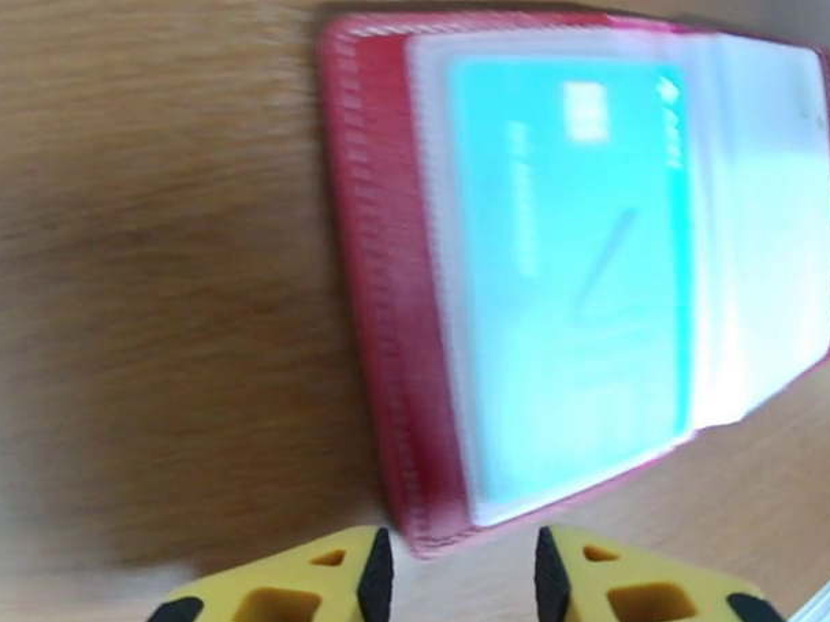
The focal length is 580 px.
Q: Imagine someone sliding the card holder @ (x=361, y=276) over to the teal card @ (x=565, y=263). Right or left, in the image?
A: right
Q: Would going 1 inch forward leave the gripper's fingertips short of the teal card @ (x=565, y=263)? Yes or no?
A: Yes.
